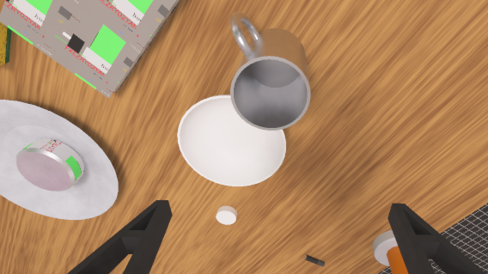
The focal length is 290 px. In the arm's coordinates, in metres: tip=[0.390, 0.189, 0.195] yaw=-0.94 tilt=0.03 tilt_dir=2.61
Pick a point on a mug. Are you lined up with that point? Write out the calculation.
Mug: pixel (269, 81)
Going straight down, the gripper lands at: (286, 60)
Offset right in the image ≈ -0.023 m
Offset up in the image ≈ -0.060 m
Image right, in the arm's axes = (cos(yaw), sin(yaw)) = (cos(-0.94), sin(-0.94)) = (0.590, -0.808)
Image up, in the arm's axes = (-sin(yaw), cos(yaw)) = (0.808, 0.590)
Move = offset right * image right + offset up * image up = -0.023 * (0.590, -0.808) + (-0.060) * (0.808, 0.590) = (-0.062, -0.017) m
New position = tip + move = (0.390, 0.189) + (-0.062, -0.017) = (0.328, 0.172) m
Length of the move = sqrt((-0.062)^2 + (-0.017)^2) = 0.064 m
Lined up (within 0.02 m)? 0.064 >= 0.02, so no
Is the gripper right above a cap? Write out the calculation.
Cap: pixel (226, 215)
Going straight down, the gripper lands at: (286, 60)
Offset right in the image ≈ -0.102 m
Offset up in the image ≈ -0.308 m
Image right, in the arm's axes = (cos(yaw), sin(yaw)) = (cos(-0.94), sin(-0.94)) = (0.590, -0.808)
Image up, in the arm's axes = (-sin(yaw), cos(yaw)) = (0.808, 0.590)
Move = offset right * image right + offset up * image up = -0.102 * (0.590, -0.808) + (-0.308) * (0.808, 0.590) = (-0.309, -0.099) m
New position = tip + move = (0.390, 0.189) + (-0.309, -0.099) = (0.081, 0.090) m
Length of the move = sqrt((-0.309)^2 + (-0.099)^2) = 0.324 m
Lined up (within 0.02 m)? 0.324 >= 0.02, so no
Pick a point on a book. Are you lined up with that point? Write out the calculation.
Book: pixel (91, 30)
Going straight down, the gripper lands at: (286, 60)
Offset right in the image ≈ -0.226 m
Offset up in the image ≈ 0.006 m
Image right, in the arm's axes = (cos(yaw), sin(yaw)) = (cos(-0.94), sin(-0.94)) = (0.590, -0.808)
Image up, in the arm's axes = (-sin(yaw), cos(yaw)) = (0.808, 0.590)
Move = offset right * image right + offset up * image up = -0.226 * (0.590, -0.808) + 0.006 * (0.808, 0.590) = (-0.128, 0.186) m
New position = tip + move = (0.390, 0.189) + (-0.128, 0.186) = (0.262, 0.375) m
Length of the move = sqrt((-0.128)^2 + 0.186^2) = 0.226 m
Lined up (within 0.02 m)? 0.226 >= 0.02, so no
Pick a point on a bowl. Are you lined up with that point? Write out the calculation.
Bowl: pixel (228, 144)
Going straight down, the gripper lands at: (286, 60)
Offset right in the image ≈ -0.086 m
Offset up in the image ≈ -0.163 m
Image right, in the arm's axes = (cos(yaw), sin(yaw)) = (cos(-0.94), sin(-0.94)) = (0.590, -0.808)
Image up, in the arm's axes = (-sin(yaw), cos(yaw)) = (0.808, 0.590)
Move = offset right * image right + offset up * image up = -0.086 * (0.590, -0.808) + (-0.163) * (0.808, 0.590) = (-0.182, -0.027) m
New position = tip + move = (0.390, 0.189) + (-0.182, -0.027) = (0.208, 0.162) m
Length of the move = sqrt((-0.182)^2 + (-0.027)^2) = 0.184 m
Lined up (within 0.02 m)? 0.184 >= 0.02, so no
